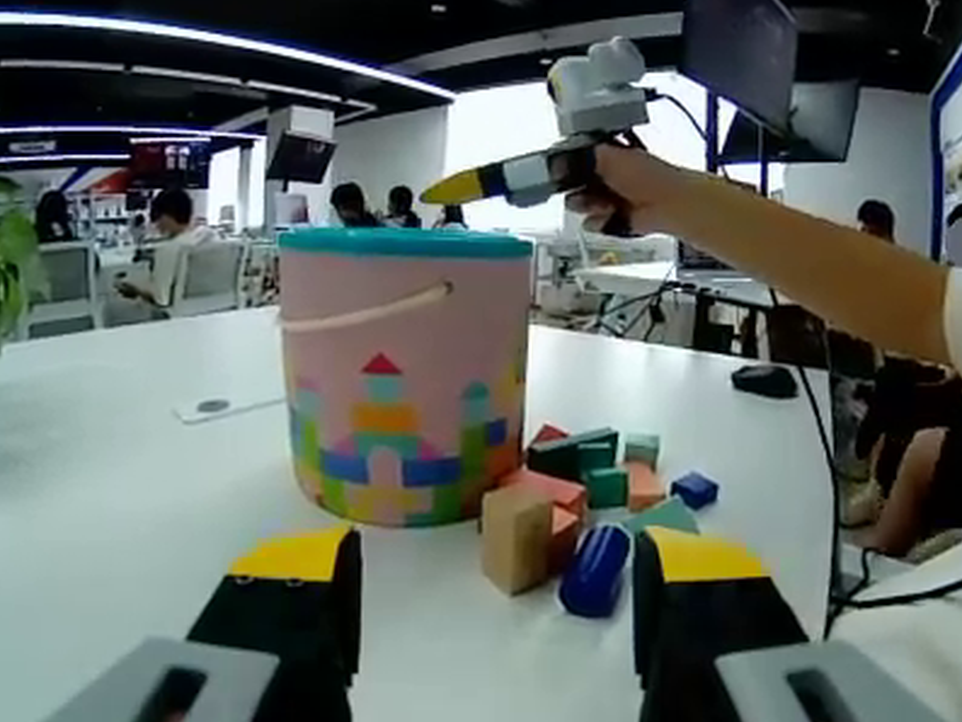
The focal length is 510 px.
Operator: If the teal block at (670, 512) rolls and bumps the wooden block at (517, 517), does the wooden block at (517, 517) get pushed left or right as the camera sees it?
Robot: Left.
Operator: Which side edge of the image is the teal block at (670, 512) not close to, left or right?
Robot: Left.
